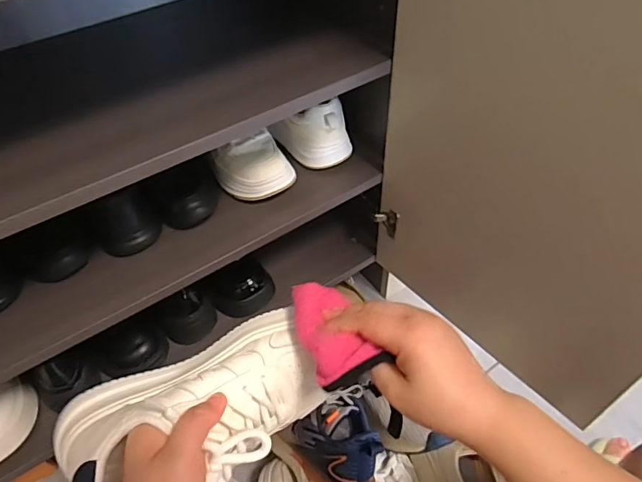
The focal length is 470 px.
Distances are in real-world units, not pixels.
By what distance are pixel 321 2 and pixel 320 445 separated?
1.994 ft

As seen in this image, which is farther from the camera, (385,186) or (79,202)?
(385,186)

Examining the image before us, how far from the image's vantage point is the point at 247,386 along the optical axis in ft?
1.195

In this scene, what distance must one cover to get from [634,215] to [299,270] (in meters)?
0.544

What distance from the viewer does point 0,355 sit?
609mm

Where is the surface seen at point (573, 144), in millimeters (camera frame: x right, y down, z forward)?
(261, -100, 487)

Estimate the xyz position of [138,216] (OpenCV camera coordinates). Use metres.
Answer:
(-0.247, -0.034, 0.633)

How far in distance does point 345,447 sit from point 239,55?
57.1cm

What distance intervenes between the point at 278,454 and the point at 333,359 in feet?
1.440

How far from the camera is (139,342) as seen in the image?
2.432 ft

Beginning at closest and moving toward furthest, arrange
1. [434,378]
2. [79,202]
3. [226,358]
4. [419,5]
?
[434,378] < [226,358] < [79,202] < [419,5]

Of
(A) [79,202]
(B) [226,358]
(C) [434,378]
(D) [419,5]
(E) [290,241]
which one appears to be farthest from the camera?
(E) [290,241]

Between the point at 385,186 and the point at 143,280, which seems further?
the point at 385,186

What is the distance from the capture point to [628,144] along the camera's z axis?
436mm

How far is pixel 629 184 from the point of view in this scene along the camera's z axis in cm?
44.6

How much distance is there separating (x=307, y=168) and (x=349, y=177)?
67mm

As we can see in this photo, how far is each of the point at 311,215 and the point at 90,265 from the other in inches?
12.45

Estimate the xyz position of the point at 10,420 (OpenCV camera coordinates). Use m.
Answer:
(-0.440, 0.254, 0.668)

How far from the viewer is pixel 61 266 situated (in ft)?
1.960

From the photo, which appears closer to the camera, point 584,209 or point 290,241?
point 584,209

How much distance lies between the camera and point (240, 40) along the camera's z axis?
681 millimetres

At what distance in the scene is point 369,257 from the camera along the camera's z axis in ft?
2.981

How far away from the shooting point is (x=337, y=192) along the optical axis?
28.89 inches
